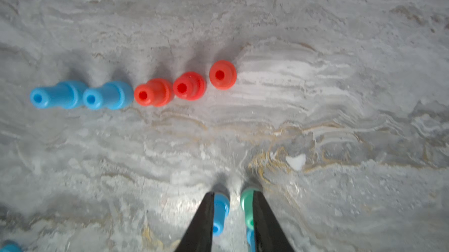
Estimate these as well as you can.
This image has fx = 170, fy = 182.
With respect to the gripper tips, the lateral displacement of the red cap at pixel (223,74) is 1 cm left.
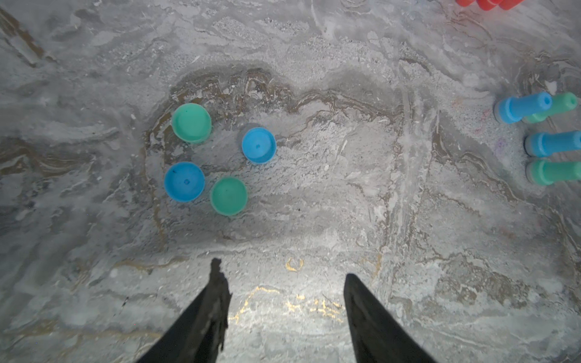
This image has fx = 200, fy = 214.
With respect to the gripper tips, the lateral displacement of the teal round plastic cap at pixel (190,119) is 7 cm left.
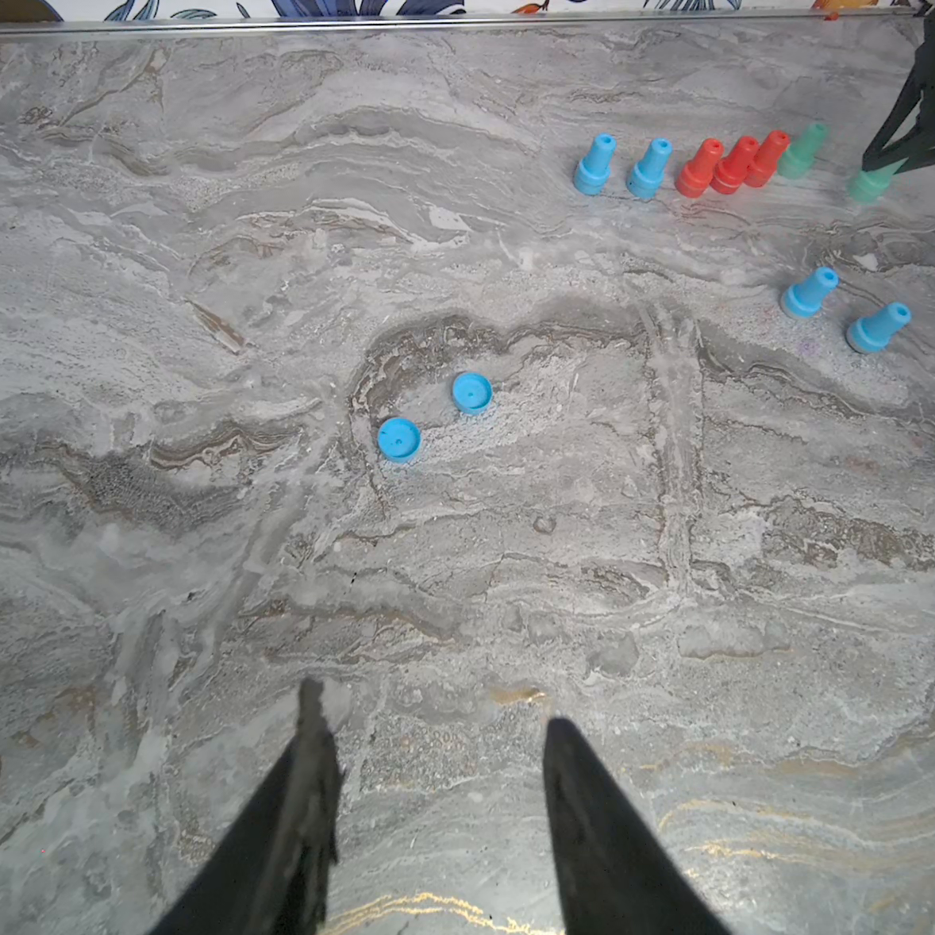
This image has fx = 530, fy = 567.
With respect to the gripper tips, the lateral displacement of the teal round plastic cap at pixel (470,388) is 2 cm right.
